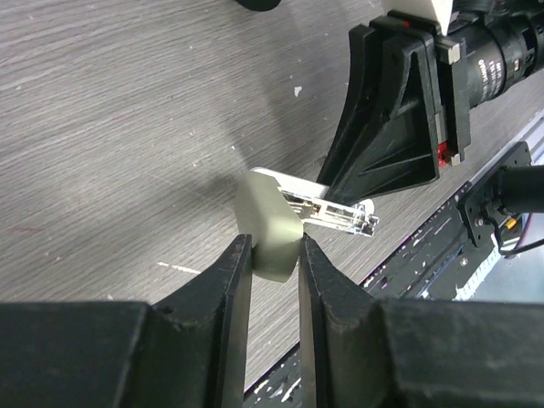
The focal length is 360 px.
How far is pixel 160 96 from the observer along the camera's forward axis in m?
0.248

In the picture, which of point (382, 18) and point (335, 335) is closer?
point (335, 335)

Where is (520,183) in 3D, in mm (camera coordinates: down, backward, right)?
(-26, -447, 317)

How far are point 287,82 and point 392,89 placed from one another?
0.394 feet

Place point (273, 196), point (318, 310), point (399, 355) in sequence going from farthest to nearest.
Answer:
1. point (273, 196)
2. point (318, 310)
3. point (399, 355)

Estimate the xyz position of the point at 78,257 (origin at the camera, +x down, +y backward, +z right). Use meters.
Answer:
(0.033, -0.221, -0.119)

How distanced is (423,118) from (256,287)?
6.86 inches

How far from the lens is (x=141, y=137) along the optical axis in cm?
24.1

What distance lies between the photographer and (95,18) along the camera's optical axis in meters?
0.226

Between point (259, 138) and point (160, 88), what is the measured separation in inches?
3.31

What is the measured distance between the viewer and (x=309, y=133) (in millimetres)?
318

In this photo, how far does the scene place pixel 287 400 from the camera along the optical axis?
302 millimetres

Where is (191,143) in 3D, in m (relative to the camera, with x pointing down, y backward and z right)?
(-0.044, -0.260, -0.058)

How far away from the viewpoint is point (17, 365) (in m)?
0.031

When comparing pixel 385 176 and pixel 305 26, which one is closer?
pixel 385 176

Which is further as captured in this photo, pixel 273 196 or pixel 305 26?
pixel 305 26

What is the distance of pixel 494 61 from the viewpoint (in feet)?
0.700

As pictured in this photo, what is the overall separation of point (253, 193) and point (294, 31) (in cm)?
19.6

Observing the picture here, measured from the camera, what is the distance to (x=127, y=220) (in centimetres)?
23.6

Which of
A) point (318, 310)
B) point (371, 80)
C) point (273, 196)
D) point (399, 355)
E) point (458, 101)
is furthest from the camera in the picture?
point (371, 80)

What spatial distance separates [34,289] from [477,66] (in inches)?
11.59

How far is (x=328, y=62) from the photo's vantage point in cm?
33.0

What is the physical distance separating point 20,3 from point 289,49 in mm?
190
